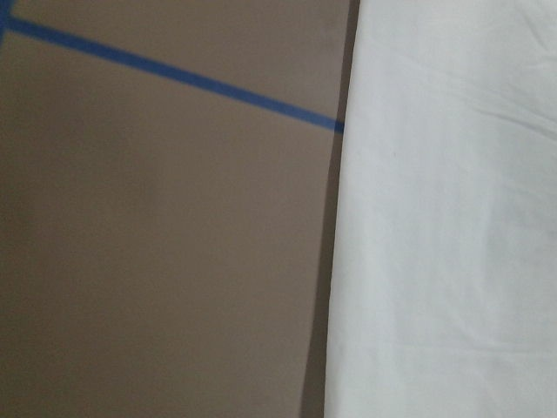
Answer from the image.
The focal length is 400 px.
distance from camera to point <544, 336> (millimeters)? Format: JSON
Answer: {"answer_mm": 409}
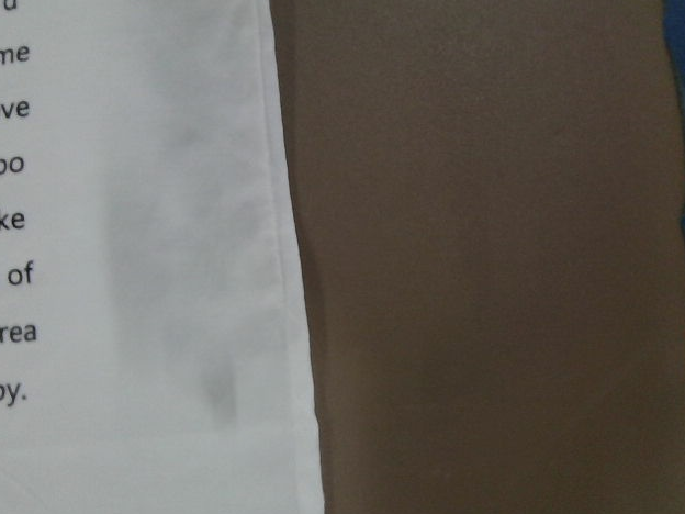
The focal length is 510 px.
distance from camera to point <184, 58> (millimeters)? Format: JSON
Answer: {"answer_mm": 189}
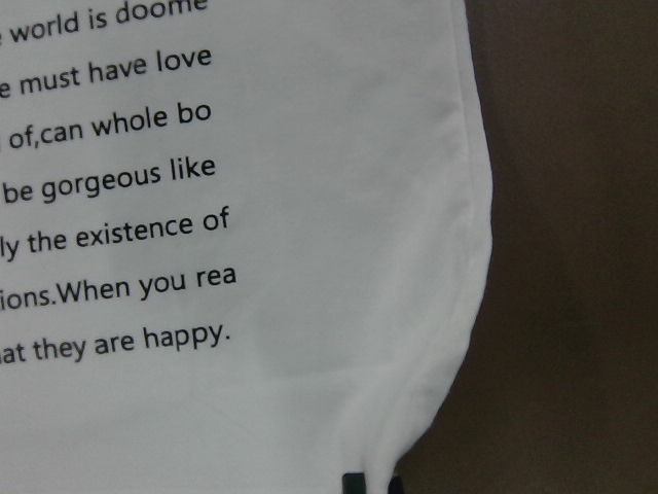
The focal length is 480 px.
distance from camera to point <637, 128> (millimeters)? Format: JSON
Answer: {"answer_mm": 180}
